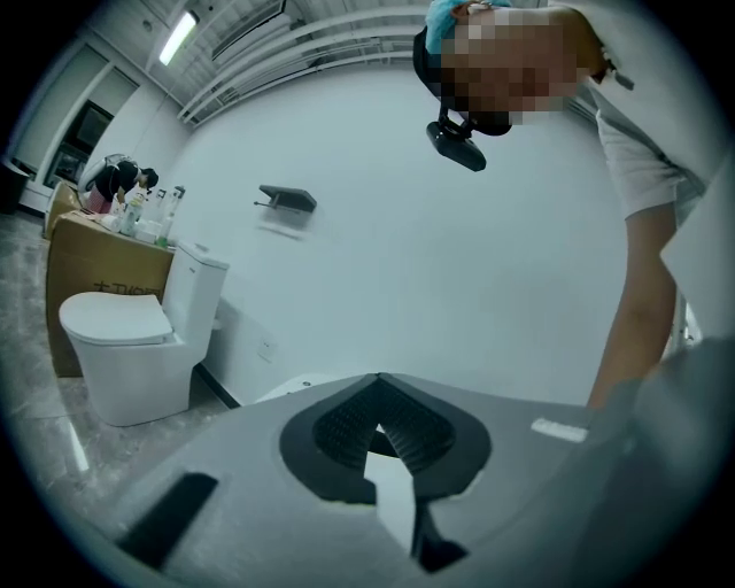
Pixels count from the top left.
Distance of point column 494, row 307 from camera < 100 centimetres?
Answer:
yes
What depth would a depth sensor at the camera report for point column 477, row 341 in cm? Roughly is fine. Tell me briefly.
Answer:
I'd say 51 centimetres.
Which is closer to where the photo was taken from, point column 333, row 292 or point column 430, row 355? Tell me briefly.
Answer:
Going with point column 430, row 355.
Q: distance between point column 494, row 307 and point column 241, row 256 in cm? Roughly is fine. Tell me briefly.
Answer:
~111 centimetres
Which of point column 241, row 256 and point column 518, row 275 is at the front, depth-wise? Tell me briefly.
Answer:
That's point column 518, row 275.
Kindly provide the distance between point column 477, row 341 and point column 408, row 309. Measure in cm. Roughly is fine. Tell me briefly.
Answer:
About 26 centimetres, straight-line.
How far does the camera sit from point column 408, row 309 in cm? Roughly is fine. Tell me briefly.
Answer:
I'd estimate 56 centimetres.
